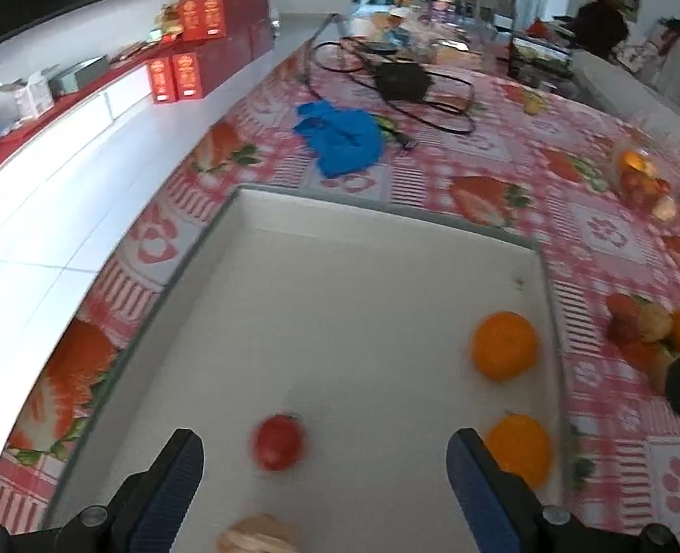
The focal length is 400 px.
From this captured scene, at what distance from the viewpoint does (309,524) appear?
0.145 metres

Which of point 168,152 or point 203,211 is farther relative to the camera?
point 168,152

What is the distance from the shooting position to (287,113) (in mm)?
437

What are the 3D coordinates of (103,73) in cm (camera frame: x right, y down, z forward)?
(-115.6, -107.7, 155.9)

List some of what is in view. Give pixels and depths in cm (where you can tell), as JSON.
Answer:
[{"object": "white tray", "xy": [373, 253], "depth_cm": 26.7}, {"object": "pale beige fruit", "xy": [261, 552], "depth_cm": 11.3}, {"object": "small red fruit", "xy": [277, 442], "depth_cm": 15.4}, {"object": "pink checked tablecloth", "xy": [677, 473]}]

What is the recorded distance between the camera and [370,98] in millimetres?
487

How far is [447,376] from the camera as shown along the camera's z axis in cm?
20.2

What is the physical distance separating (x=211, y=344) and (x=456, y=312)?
0.477 ft

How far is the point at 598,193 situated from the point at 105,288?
0.468 metres

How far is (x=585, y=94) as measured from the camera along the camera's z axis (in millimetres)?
1777

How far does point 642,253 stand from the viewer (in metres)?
0.304

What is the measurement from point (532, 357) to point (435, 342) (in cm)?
5.6

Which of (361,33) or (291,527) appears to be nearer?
(291,527)

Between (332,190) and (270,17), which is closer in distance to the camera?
(332,190)

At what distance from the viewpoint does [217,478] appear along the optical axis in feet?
0.515

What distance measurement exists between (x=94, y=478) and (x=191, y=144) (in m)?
1.658

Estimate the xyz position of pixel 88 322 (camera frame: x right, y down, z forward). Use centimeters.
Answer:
(-13.9, 2.1, 18.8)

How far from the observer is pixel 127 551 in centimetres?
5.4
